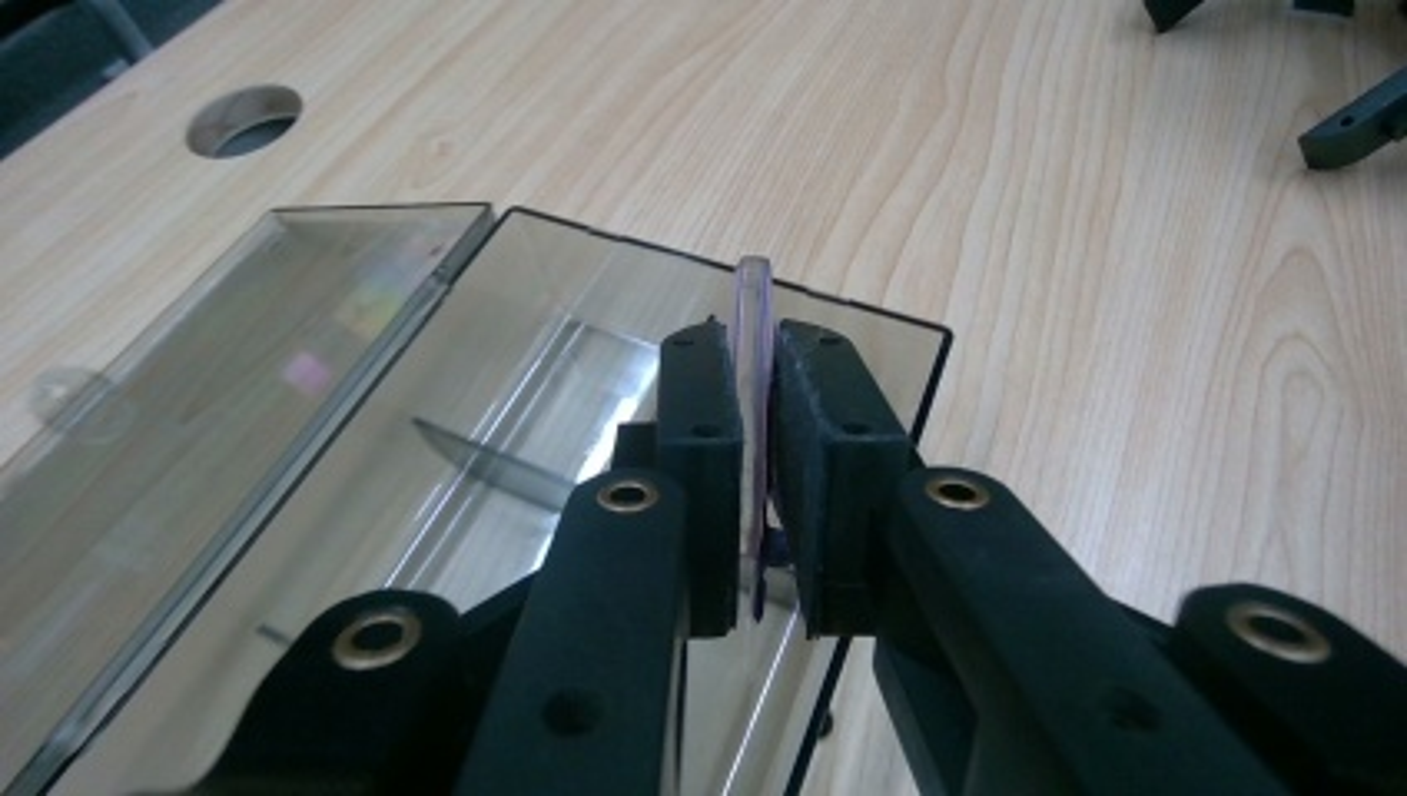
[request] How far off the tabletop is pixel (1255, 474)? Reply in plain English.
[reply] Its height is 0 millimetres.
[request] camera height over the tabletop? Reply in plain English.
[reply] The camera is at 181 millimetres.
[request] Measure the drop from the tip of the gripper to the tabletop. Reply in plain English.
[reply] I'd estimate 86 millimetres.
